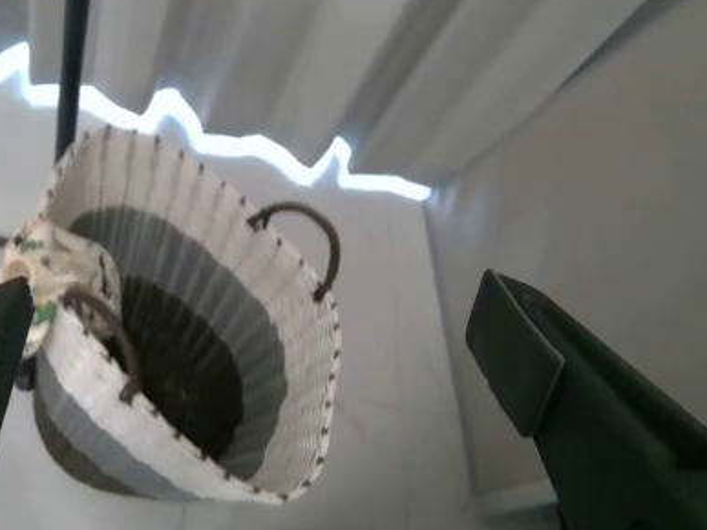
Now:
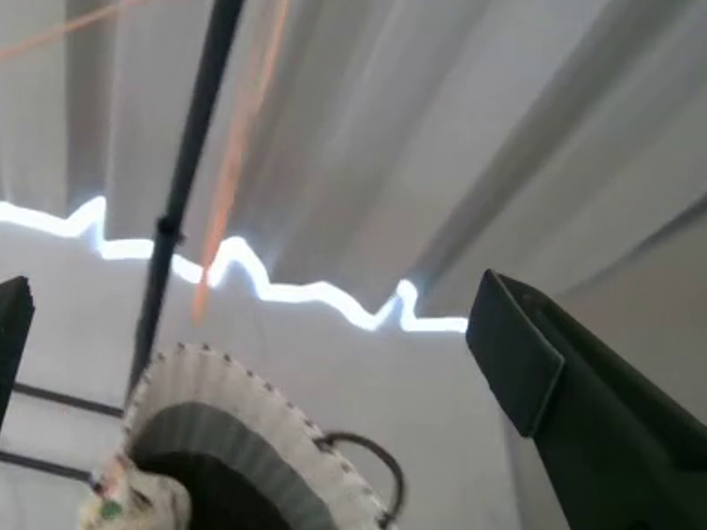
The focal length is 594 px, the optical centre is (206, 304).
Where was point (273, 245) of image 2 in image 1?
[205, 91]
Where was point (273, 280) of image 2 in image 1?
[207, 130]
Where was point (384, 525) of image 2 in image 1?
[320, 297]
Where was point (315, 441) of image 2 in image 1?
[249, 221]
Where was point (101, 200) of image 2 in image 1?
[23, 39]
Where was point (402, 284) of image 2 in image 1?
[337, 140]
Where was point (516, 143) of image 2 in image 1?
out of view
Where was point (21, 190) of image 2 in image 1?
out of view
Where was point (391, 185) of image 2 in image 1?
[326, 11]
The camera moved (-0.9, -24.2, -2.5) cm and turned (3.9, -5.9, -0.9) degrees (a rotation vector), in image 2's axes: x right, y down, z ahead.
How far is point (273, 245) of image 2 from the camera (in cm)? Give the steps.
Match in image 1: (205, 91)
Lens distortion: small
Corrected for the turn = (205, 91) rotated by (-3.9, 5.9, 0.9) degrees = (269, 135)
Parallax in y = 135 - 245 = -110 px
Pixels from centre = 135 - 304 = -169 px
Depth = (focal length * move down - pixels from centre * move ahead) / parallax = (594 * (-24.2) - (-169) * (-2.5)) / (-110) = (-14374.8 - 422.5) / (-110) = -14797.3 / (-110) = 134.5 cm
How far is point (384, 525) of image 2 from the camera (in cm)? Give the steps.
Match in image 1: (320, 297)
Lens distortion: small
Corrected for the turn = (320, 297) rotated by (-3.9, 5.9, 0.9) degrees = (385, 340)
Parallax in y = 340 - 525 = -185 px
Pixels from centre = 340 - 304 = 36 px
Depth = (focal length * move down - pixels from centre * move ahead) / parallax = (594 * (-24.2) - 36 * (-2.5)) / (-185) = (-14374.8 - (-90)) / (-185) = -14284.8 / (-185) = 77.2 cm
